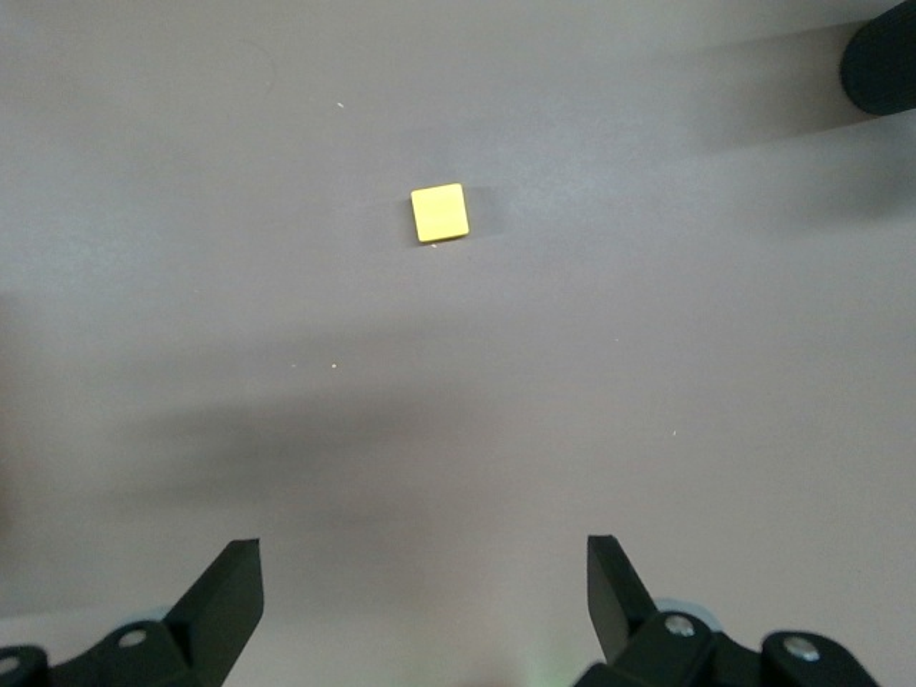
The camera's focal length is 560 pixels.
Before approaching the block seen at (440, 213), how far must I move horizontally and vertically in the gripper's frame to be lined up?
Move 0.7 cm to the left and 14.4 cm up.

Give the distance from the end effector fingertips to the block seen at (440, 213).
42.3 cm away.

